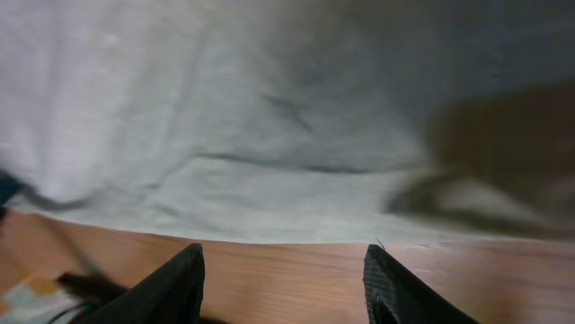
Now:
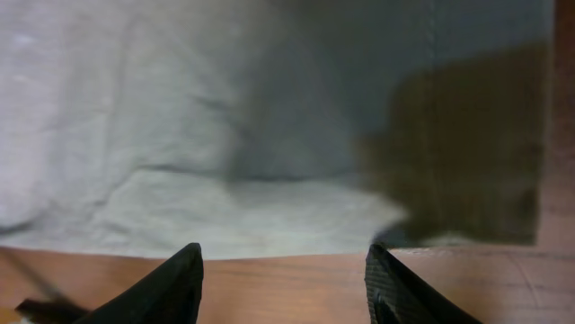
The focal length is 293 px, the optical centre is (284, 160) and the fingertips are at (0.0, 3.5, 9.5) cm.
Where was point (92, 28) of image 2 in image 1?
[171, 30]
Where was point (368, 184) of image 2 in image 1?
[427, 178]
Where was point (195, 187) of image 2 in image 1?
[251, 175]
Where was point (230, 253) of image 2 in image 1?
[276, 237]
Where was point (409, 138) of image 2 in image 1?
[467, 138]
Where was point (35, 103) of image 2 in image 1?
[106, 93]
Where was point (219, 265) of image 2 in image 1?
[260, 250]
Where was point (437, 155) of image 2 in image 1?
[493, 156]
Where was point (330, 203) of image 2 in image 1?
[384, 195]
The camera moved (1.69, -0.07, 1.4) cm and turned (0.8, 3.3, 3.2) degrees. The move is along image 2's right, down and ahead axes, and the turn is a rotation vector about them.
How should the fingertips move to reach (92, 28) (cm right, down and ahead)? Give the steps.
In image 1: (171, 30)
Lens distortion: small
Corrected for the turn = (171, 30) rotated by (-0.8, -3.3, -3.2) degrees = (145, 39)
Parallax in x = 145 - 92 = 53 px
Pixels from centre = 145 - 284 = -139 px
Depth = (focal length · move right - pixels from centre · move ahead) / parallax = (293 · 1.69 - (-139) · 1.4) / 53 = (495.17 - (-194.6)) / 53 = 689.77 / 53 = 13.0 cm
Right of the camera ≈ -8.7 cm
Down from the camera ≈ -6.0 cm
Offset = (right, down, depth) - fingertips = (-8.7, -6.0, 13.0) - (0.0, 3.5, 9.5) = (-8.7, -9.5, 3.5) cm
Would the fingertips close on that exact spot? no
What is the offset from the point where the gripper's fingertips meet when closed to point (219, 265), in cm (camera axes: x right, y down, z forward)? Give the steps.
In image 1: (260, 250)
Lens distortion: small
Corrected for the turn = (260, 250) rotated by (-0.8, -3.3, -3.2) degrees = (248, 257)
Parallax in x = 248 - 219 = 29 px
Pixels from centre = 248 - 284 = -36 px
Depth = (focal length · move right - pixels from centre · move ahead) / parallax = (293 · 1.69 - (-36) · 1.4) / 29 = (495.17 - (-50.4)) / 29 = 545.57 / 29 = 18.8 cm
Right of the camera = (x - centre x) · depth / focal length = (219 - 284) · 18.8 / 293 = -4.2 cm
Down from the camera = (y - centre y) · depth / focal length = (265 - 160) · 18.8 / 293 = 6.7 cm
Offset = (right, down, depth) - fingertips = (-4.2, 6.7, 18.8) - (0.0, 3.5, 9.5) = (-4.2, 3.2, 9.3) cm
Would the fingertips close on that exact spot? no
